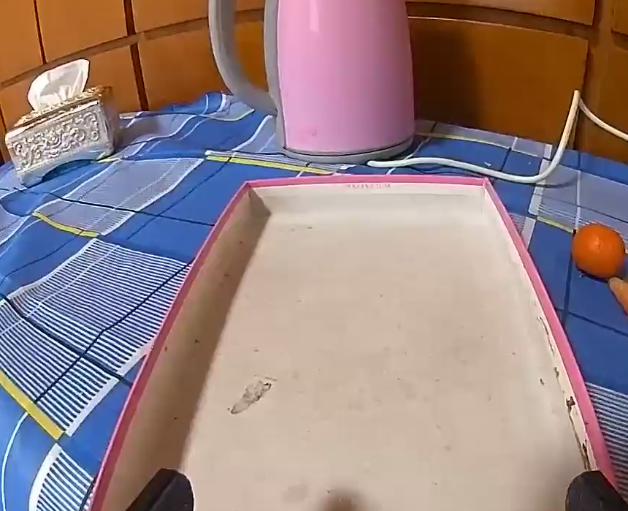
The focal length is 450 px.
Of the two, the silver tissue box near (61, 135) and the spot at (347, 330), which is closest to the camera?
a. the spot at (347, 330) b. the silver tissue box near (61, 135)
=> a
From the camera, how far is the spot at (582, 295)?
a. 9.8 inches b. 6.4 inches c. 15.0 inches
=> a
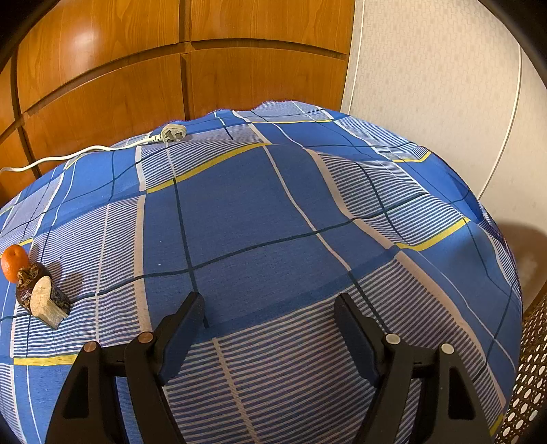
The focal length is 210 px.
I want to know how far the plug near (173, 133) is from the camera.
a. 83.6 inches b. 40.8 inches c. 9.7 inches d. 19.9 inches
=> c
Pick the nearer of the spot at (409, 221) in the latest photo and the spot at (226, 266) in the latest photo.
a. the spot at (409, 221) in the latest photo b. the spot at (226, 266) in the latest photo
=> b
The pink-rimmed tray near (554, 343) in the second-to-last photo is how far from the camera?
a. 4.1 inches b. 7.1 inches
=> b
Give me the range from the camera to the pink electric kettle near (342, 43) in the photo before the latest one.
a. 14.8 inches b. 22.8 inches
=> a
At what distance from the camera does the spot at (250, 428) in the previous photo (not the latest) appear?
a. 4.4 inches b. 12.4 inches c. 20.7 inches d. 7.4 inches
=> d
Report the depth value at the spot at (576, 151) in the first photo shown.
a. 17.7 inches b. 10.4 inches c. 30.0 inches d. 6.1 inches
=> a
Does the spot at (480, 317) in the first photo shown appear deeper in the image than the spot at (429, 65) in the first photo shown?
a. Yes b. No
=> b
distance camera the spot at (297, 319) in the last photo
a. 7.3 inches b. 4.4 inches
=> b
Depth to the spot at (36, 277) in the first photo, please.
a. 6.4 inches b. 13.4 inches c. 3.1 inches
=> b
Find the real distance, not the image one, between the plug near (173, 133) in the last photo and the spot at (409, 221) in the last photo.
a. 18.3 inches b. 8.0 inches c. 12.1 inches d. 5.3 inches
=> c
